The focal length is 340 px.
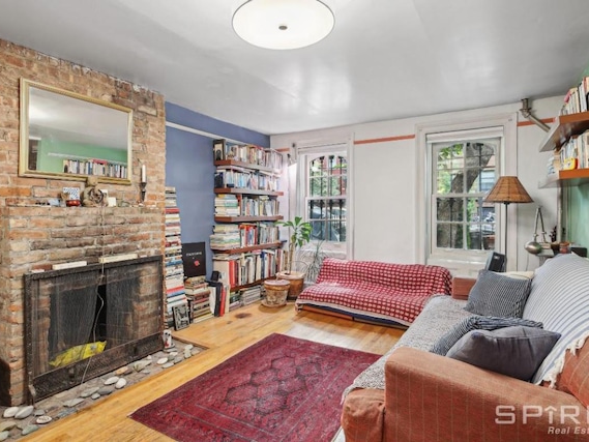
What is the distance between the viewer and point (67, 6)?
189 centimetres

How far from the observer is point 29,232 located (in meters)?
2.23

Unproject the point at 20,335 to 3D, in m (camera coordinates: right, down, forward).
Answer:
(-1.80, 0.76, 2.18)

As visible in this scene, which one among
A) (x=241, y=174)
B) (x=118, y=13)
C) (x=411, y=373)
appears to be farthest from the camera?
(x=241, y=174)

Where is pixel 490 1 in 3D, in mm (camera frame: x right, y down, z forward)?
(1068, -1200, 1905)

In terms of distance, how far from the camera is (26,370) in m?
2.19

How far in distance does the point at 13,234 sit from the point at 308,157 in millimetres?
3878

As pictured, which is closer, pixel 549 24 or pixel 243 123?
pixel 549 24

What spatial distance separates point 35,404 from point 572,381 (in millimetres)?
2862

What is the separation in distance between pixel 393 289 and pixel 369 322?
1.81ft

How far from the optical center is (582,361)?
1151 millimetres

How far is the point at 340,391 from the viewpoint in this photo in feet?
7.69

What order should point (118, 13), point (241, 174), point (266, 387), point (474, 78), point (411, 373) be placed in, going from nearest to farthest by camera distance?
1. point (411, 373)
2. point (118, 13)
3. point (266, 387)
4. point (474, 78)
5. point (241, 174)

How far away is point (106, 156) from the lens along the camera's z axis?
2.90 m

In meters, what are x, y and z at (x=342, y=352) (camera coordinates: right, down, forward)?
(0.41, 1.14, 2.99)

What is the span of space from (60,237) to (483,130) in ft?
14.2

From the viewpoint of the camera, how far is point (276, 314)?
4116 mm

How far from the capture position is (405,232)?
172 inches

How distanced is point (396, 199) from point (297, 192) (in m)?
1.51

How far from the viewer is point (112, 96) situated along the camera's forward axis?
294 cm

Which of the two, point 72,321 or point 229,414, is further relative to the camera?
point 72,321

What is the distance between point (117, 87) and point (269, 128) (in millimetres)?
2284

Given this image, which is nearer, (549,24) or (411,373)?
(411,373)
